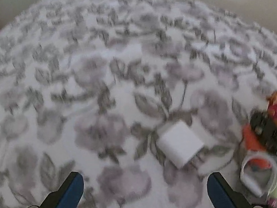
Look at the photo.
how wide would u say the white cube-shaped charger @ column 181, row 144 is
Answer:
That'd be about 44mm.
i need the depth for the white cube-shaped charger @ column 181, row 144
Answer:
198mm, roughly.
